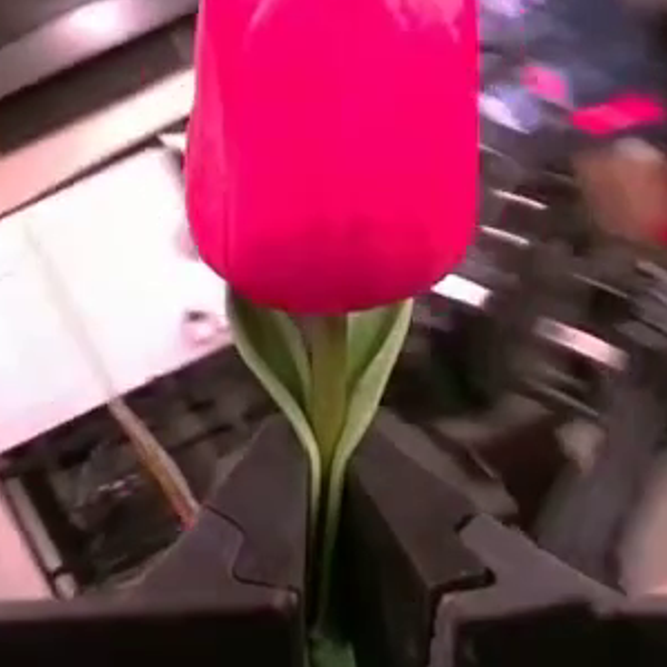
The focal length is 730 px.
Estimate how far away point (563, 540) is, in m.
0.470
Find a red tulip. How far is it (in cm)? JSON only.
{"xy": [333, 126], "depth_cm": 8.2}
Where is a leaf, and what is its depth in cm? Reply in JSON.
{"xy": [264, 329], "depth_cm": 9.6}
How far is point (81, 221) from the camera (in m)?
3.164
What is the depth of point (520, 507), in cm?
79.6
